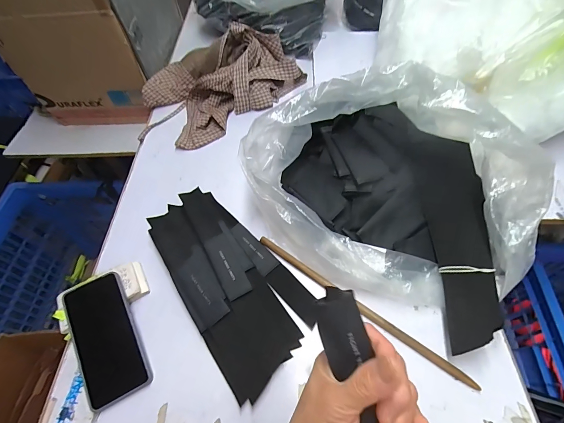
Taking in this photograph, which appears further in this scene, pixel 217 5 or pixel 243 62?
pixel 217 5

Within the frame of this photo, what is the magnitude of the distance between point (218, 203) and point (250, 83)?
30.1 centimetres

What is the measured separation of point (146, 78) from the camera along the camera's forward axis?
699 mm

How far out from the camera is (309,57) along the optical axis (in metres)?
0.770

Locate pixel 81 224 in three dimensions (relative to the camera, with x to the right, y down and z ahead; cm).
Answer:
(-74.3, 4.9, 110.7)

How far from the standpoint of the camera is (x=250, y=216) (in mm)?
545

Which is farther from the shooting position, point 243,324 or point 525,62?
point 525,62

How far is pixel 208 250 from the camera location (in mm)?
465

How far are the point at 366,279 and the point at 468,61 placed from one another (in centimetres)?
38.5

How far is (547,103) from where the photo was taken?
1.629 ft

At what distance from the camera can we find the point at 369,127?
504 mm

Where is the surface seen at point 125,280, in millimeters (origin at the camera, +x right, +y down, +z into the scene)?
(-237, 104, 453)

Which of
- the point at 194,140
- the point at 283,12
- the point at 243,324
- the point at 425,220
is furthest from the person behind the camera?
the point at 283,12

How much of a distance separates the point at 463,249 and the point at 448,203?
7.6 centimetres

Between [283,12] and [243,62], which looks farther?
[283,12]

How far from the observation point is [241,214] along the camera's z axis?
21.32 inches

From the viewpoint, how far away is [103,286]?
43.6 centimetres

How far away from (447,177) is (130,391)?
0.556 metres

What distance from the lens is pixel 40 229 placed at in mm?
1019

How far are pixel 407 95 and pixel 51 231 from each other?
1.198 meters

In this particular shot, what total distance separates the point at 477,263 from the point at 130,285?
0.515 m

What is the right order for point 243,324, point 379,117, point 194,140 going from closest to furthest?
1. point 243,324
2. point 379,117
3. point 194,140

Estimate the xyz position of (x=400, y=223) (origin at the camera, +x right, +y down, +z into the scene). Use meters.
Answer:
(0.182, 0.018, 0.459)
